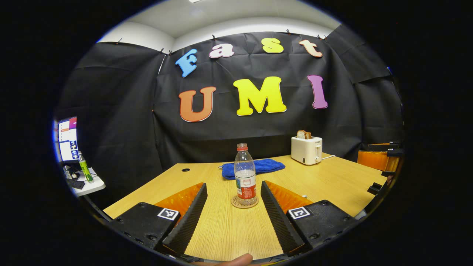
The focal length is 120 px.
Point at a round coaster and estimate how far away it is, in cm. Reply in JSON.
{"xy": [235, 203], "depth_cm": 30.8}
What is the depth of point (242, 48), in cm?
72.5
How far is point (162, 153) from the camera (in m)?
0.769
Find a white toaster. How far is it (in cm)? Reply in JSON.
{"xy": [306, 148], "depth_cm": 52.3}
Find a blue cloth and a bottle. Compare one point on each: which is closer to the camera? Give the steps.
Blue cloth: at (266, 165), depth ≈ 56.1 cm
Bottle: at (244, 165), depth ≈ 29.0 cm
Depths: 29.0 < 56.1
Closer to the camera: bottle
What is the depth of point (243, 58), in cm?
72.7
